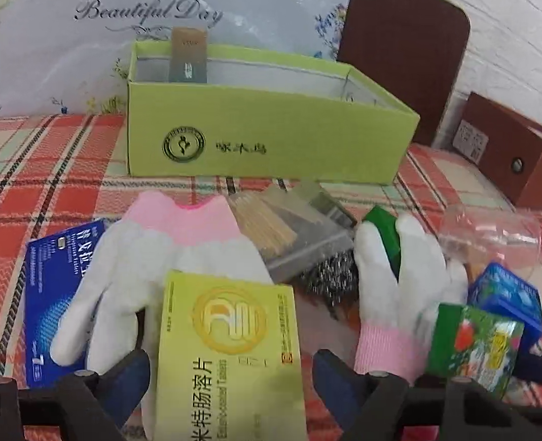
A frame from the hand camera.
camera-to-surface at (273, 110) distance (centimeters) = 30.9
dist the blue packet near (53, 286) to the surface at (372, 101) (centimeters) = 38.8
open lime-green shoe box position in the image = (266, 144)
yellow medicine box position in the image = (230, 351)
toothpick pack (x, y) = (266, 225)
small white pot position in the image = Small white pot not visible
